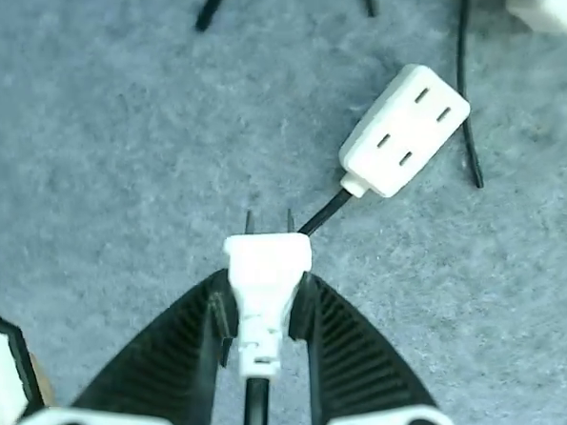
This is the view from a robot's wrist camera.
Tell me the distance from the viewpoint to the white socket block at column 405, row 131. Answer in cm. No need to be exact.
16 cm
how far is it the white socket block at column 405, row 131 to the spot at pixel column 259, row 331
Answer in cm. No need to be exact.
10 cm
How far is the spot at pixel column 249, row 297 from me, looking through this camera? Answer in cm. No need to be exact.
12 cm
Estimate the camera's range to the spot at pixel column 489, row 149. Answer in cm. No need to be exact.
19 cm
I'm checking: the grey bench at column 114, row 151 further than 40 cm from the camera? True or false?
False
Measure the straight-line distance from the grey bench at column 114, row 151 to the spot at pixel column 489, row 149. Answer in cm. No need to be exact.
17 cm
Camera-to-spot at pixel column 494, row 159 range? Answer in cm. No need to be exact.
19 cm
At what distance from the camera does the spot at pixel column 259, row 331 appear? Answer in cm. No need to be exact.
12 cm
